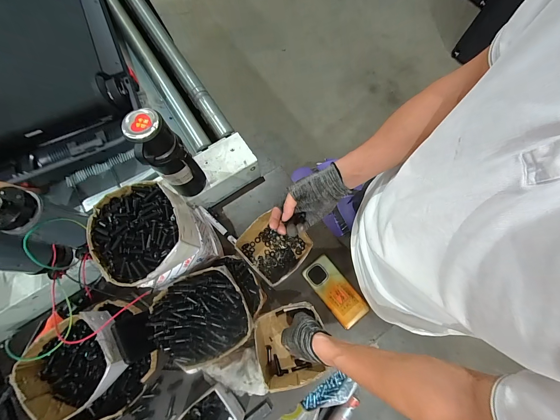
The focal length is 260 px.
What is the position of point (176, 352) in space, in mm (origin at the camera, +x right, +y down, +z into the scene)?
(-177, 243, 443)

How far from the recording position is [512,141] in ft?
0.704

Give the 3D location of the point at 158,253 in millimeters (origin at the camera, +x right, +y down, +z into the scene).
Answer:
(-191, 68, 408)

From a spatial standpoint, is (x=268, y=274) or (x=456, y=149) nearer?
(x=456, y=149)

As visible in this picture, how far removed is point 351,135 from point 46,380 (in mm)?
1523

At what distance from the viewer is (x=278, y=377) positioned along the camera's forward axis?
549 millimetres

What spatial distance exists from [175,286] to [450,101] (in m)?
0.522

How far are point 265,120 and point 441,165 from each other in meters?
1.321

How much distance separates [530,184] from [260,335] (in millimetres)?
558

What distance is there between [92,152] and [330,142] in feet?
3.905

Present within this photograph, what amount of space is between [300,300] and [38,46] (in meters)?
0.961

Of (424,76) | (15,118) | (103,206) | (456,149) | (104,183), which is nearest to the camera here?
(456,149)

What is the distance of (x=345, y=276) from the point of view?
643 millimetres

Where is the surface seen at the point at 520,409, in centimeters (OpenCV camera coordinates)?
(19.2, 15.9, 20.7)

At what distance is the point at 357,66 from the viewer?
1.608 meters

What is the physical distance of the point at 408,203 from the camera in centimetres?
34.8

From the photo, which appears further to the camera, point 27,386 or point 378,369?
point 27,386

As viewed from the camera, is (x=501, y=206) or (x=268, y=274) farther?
(x=268, y=274)

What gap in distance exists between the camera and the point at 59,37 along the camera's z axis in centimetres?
71.1

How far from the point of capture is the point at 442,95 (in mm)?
364

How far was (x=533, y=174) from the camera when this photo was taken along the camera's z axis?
191mm

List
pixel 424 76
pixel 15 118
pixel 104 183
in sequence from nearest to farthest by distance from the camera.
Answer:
pixel 104 183
pixel 15 118
pixel 424 76

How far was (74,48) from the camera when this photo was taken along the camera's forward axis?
28.60 inches
